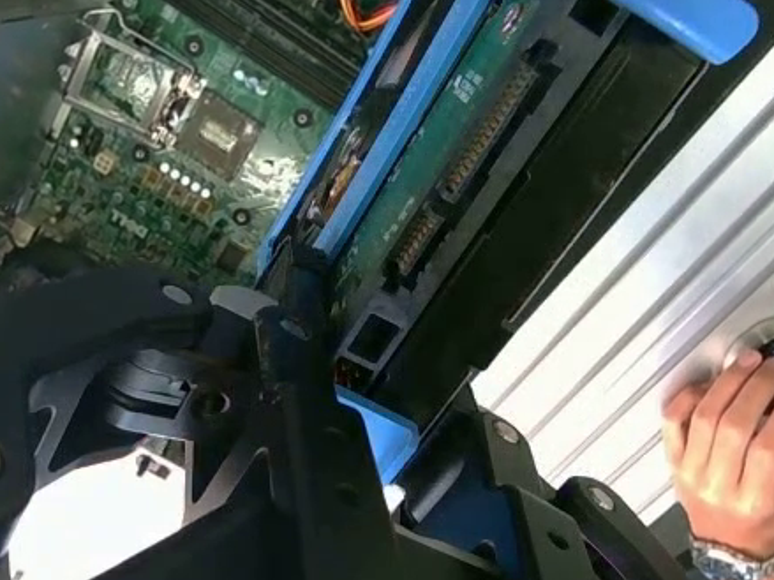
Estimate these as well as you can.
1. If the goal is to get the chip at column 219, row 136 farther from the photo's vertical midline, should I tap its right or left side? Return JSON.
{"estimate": "right"}
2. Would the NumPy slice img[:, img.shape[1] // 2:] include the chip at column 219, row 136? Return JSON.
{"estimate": "no"}
